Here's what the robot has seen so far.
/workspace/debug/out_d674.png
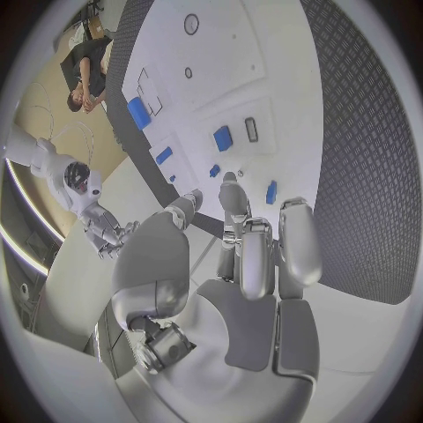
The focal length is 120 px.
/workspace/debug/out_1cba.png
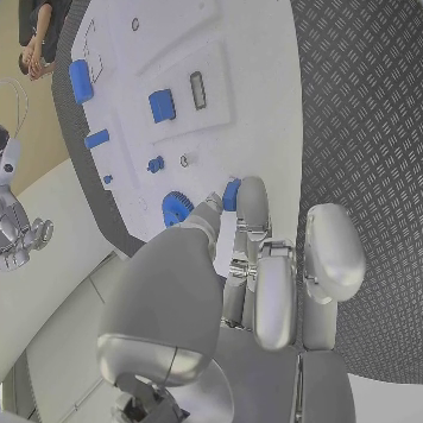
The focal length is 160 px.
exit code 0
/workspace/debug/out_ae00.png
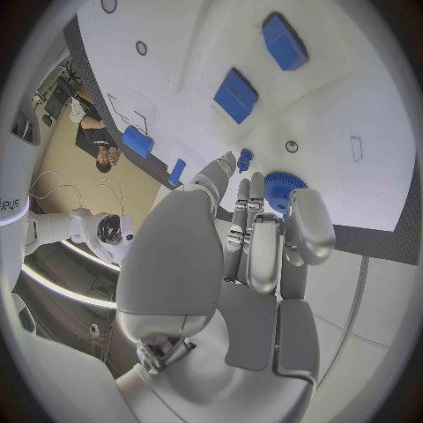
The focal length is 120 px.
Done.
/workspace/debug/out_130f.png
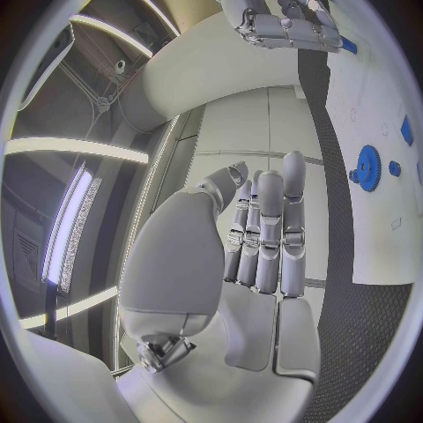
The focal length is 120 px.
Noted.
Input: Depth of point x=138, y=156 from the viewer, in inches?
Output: 45.0 in
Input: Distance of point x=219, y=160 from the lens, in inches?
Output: 46.2 in
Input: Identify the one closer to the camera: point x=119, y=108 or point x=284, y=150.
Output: point x=284, y=150
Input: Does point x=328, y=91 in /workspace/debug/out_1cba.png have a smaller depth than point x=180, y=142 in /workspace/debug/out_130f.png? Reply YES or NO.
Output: YES
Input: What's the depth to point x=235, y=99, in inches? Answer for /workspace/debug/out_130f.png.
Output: 50.1 in
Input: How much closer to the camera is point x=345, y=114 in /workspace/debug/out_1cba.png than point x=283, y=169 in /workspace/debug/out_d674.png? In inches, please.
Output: 2.0 in
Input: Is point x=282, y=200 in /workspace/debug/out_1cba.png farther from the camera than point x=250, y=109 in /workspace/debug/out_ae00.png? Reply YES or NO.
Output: YES
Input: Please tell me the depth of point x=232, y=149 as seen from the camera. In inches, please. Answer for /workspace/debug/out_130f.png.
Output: 44.9 in
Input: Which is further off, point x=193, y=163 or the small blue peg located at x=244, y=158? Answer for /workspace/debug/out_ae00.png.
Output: point x=193, y=163
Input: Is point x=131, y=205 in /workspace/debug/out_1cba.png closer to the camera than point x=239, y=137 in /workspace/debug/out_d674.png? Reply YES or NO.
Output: NO
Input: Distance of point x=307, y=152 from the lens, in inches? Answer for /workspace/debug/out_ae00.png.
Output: 3.1 in
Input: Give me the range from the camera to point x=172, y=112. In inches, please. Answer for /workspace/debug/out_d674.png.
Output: 6.8 in
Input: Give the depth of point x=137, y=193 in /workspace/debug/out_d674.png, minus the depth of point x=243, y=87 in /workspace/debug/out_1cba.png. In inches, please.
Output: 39.0 in
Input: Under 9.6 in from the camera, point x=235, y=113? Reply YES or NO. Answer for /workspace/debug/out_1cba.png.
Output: YES
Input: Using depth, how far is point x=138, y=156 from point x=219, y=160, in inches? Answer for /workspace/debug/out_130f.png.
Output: 35.5 in
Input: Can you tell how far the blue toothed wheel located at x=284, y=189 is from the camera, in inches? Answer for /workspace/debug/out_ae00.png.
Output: 4.7 in
